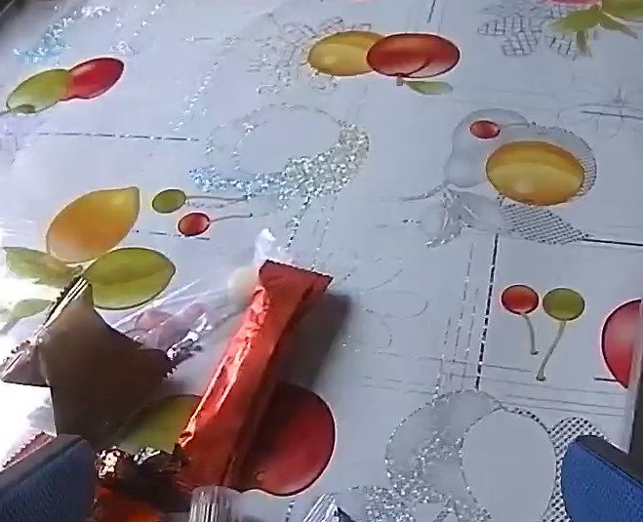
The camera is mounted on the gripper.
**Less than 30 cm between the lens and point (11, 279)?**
no

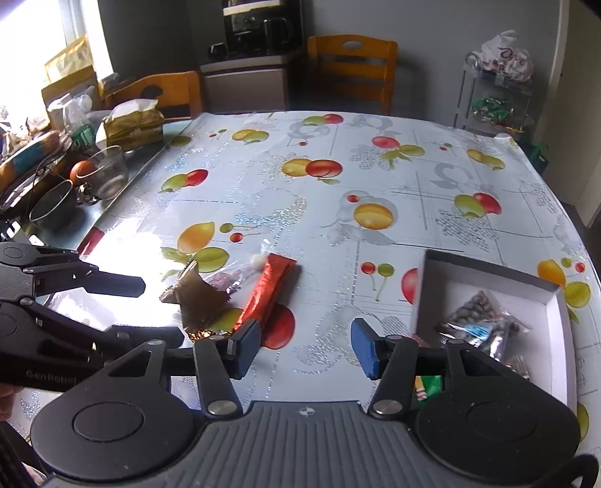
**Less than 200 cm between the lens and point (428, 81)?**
yes

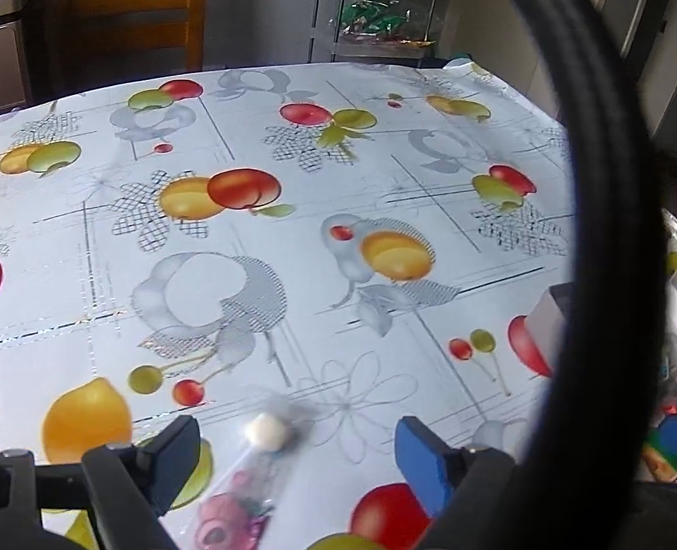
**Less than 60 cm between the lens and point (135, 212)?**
yes

